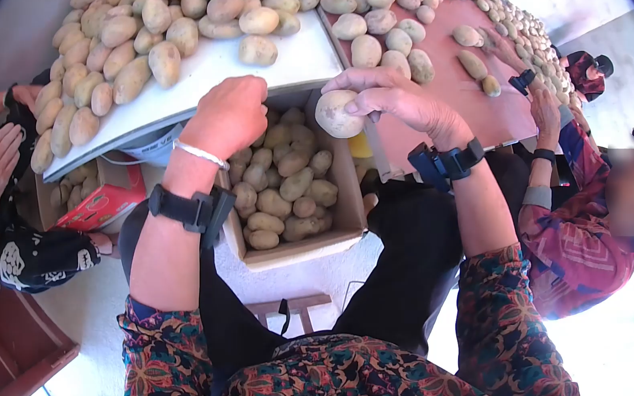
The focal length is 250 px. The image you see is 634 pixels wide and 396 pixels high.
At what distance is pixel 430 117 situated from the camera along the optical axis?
0.233 meters

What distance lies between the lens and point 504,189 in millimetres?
424

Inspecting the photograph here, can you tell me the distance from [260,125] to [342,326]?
0.370 meters

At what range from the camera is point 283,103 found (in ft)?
2.248

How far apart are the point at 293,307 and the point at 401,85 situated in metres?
0.649

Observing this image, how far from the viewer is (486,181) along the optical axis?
0.232 m

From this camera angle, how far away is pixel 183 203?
0.604ft

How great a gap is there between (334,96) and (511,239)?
0.277 meters

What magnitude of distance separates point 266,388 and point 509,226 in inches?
12.92

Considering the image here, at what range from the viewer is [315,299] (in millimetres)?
699

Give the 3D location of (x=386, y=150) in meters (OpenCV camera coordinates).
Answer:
(0.107, -0.074, 0.369)

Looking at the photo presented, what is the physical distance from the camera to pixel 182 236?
7.44 inches

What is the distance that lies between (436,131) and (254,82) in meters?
0.204

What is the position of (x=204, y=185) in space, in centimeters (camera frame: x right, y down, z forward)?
(-9.7, -1.2, 19.8)

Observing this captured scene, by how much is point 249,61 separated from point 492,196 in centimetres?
37.6

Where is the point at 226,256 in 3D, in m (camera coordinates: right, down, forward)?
(-0.265, 0.172, 0.678)

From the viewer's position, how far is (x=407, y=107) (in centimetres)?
22.7

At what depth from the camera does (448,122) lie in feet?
0.755
